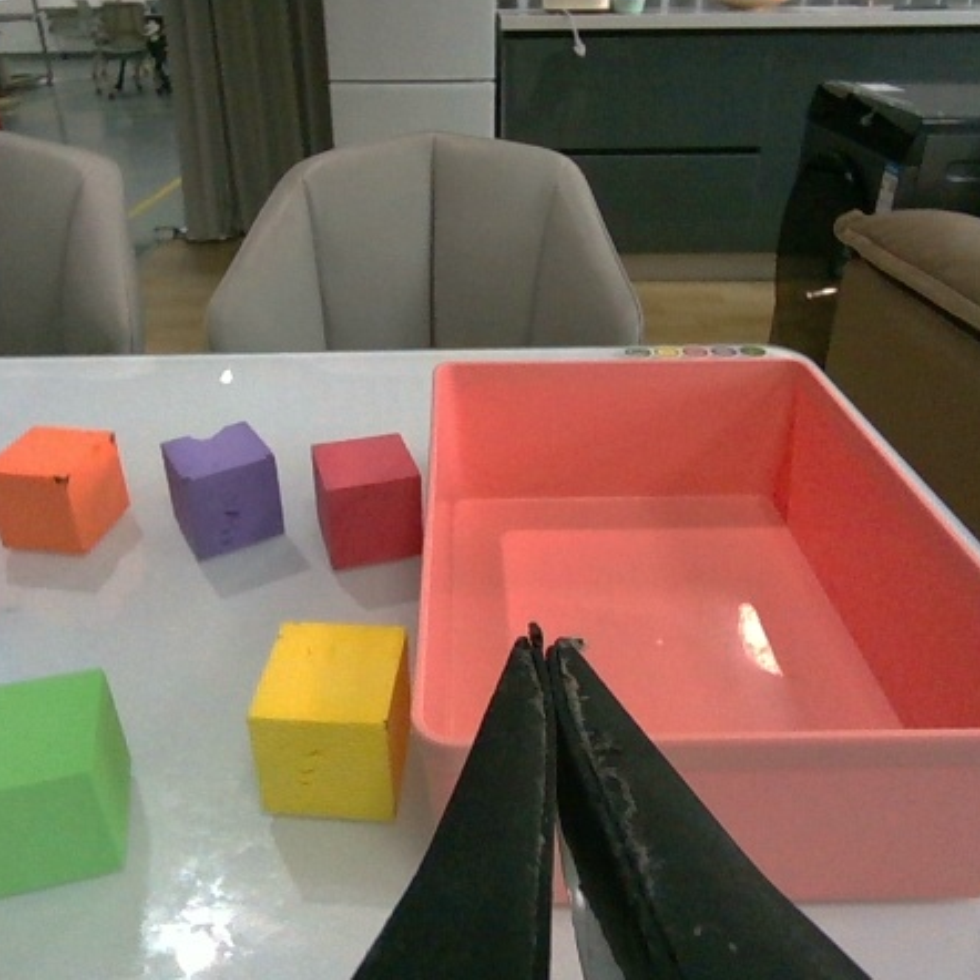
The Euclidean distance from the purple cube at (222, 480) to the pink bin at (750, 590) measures 32.8 cm.
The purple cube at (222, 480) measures 6.6 cm across.
